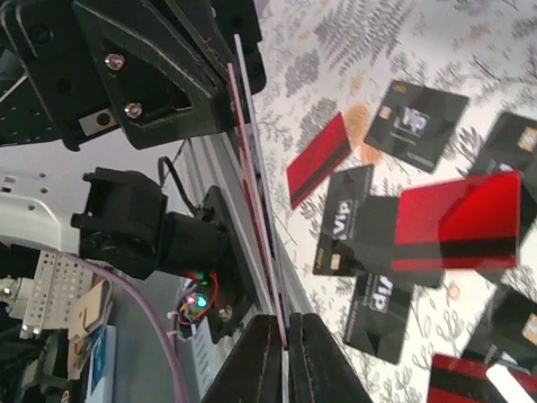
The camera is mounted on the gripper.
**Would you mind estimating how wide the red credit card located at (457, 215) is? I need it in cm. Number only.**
5.2

